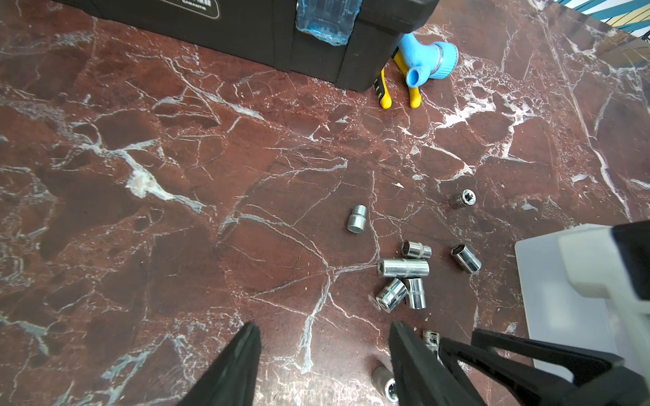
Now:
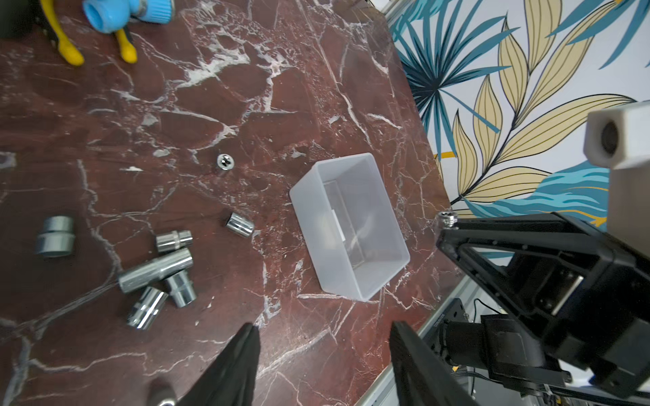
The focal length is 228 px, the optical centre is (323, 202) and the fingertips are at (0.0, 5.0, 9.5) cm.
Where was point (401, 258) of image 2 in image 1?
out of view
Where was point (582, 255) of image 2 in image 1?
out of view
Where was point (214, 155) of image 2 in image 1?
[453, 188]
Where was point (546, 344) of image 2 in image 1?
out of view
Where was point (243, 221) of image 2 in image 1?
[473, 257]
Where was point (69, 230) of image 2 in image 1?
[365, 217]
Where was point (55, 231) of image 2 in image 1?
[360, 214]
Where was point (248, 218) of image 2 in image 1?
[470, 254]
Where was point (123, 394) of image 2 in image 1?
[362, 352]
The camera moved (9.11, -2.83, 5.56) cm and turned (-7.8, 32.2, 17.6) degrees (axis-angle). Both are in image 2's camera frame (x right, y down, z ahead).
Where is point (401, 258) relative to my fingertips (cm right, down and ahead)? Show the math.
Match in image 1: out of view, so can't triangulate
Depth by eye ≈ 30.4 cm
Right of the camera ≈ 10.4 cm
Down from the camera ≈ 7.0 cm
Offset = (right, down, depth) − fingertips = (10.4, 7.0, 30.4) − (0.0, 5.0, 9.5) = (10.4, 2.0, 20.9) cm
If I closed now, would that point be between the fingertips? no
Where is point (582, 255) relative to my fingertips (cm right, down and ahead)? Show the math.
Match in image 1: out of view, so can't triangulate
Depth by eye ≈ 13.1 cm
Right of the camera ≈ 15.0 cm
Down from the camera ≈ 2.9 cm
Offset = (right, down, depth) − fingertips = (15.0, 2.9, 13.1) − (0.0, 5.0, 9.5) = (15.0, -2.1, 3.6) cm
If I closed now, would that point be between the fingertips? no
